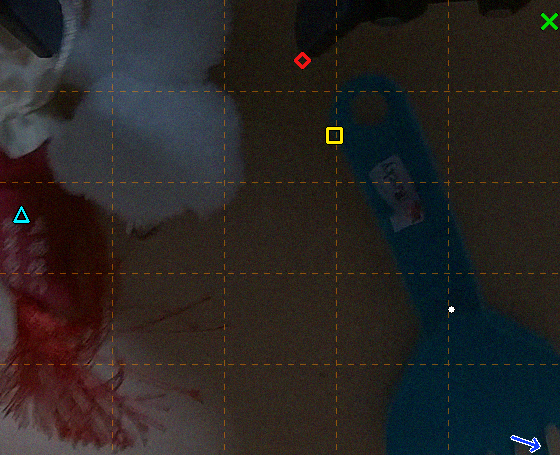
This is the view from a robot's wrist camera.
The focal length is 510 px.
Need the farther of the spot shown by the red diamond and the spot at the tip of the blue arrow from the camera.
the spot at the tip of the blue arrow

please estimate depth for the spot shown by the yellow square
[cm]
17.1 centimetres

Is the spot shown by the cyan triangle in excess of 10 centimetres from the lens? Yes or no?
yes

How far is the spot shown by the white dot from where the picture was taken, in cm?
18.0 centimetres

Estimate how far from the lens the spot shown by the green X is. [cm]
14.5 centimetres

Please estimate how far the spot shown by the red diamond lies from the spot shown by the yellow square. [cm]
2.7 centimetres

